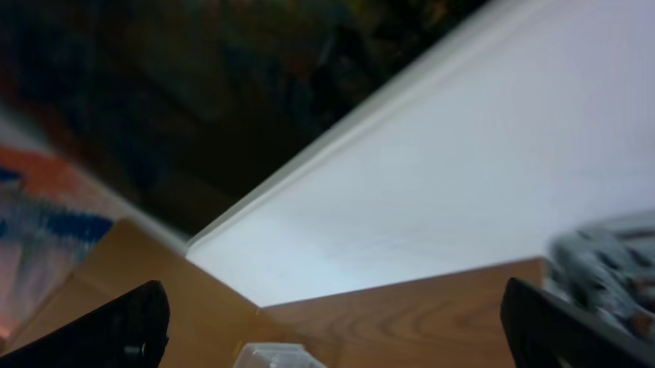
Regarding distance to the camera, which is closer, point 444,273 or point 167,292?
point 444,273

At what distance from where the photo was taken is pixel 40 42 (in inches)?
50.12

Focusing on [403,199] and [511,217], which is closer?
[511,217]

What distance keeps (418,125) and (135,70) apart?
141.4 centimetres

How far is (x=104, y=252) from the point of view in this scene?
1.134m

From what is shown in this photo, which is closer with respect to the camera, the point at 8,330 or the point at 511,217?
the point at 511,217

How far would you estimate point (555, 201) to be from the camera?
0.480 meters

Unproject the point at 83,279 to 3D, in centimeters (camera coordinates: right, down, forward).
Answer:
(-77.2, 30.3, 107.5)

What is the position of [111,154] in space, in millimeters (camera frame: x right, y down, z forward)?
(-804, -108, 1268)

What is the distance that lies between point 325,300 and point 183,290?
0.552 m

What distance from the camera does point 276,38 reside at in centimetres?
202.0

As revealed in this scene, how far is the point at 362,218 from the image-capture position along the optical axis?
684 mm

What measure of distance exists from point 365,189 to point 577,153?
313mm

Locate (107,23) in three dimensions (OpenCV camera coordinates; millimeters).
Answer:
(-943, -687, 1452)

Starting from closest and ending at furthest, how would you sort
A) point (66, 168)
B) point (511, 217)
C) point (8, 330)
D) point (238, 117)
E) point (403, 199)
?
point (511, 217)
point (403, 199)
point (8, 330)
point (66, 168)
point (238, 117)

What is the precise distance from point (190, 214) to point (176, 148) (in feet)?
0.946

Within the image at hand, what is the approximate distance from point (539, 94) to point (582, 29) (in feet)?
0.249

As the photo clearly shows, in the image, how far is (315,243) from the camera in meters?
0.827

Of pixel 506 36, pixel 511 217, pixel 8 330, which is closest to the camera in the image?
pixel 506 36

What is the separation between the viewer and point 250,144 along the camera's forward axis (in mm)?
1640

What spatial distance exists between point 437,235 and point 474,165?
0.606ft

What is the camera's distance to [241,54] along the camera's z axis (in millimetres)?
1821

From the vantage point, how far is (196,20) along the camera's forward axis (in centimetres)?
172.7
